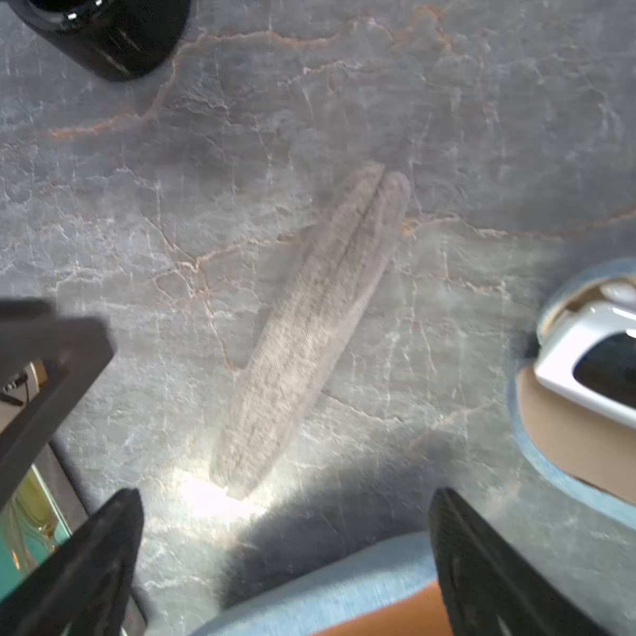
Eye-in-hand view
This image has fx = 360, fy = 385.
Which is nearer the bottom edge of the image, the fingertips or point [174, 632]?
Point [174, 632] is closer to the bottom edge than the fingertips.

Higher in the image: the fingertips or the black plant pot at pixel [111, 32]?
In the image, the black plant pot at pixel [111, 32] appears higher than the fingertips.

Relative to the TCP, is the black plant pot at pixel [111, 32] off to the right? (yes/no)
No.

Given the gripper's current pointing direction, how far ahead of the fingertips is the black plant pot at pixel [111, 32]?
Moving straight along its axis, the tool tip reaches the level of the black plant pot at pixel [111, 32] after 154 millimeters.

